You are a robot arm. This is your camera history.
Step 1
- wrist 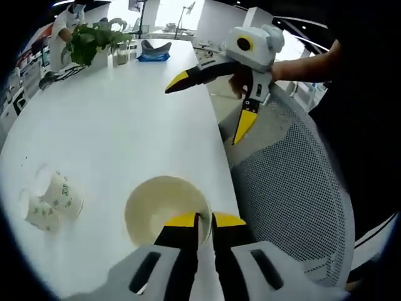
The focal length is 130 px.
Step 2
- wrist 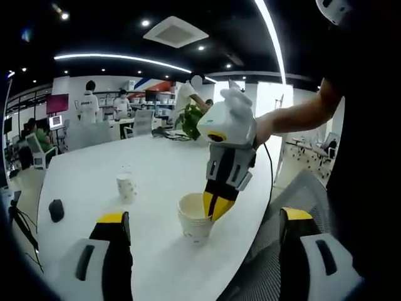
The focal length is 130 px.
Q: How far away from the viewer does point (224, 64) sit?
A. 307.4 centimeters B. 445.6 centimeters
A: B.
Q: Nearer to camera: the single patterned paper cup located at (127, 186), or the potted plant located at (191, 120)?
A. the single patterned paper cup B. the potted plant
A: A.
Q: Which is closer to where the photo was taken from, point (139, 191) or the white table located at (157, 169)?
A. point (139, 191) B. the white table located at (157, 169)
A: A.
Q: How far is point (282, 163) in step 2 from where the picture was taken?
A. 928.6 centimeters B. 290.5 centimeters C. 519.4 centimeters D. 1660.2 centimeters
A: B.
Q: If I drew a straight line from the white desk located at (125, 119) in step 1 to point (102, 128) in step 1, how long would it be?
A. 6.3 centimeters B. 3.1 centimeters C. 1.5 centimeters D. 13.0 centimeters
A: A.
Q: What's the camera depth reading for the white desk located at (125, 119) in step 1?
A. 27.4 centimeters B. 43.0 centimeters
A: A.
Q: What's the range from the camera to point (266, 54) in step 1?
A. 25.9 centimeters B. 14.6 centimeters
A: B.
